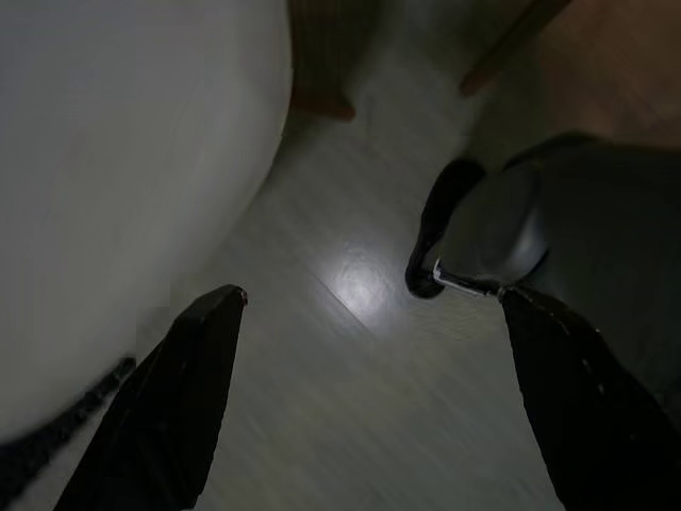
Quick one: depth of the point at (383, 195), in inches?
24.2
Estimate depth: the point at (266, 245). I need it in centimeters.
62.8
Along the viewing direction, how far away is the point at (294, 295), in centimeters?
63.3
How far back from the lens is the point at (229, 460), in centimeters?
68.2
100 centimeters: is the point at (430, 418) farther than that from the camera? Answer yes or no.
no
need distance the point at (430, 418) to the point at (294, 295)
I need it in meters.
0.271
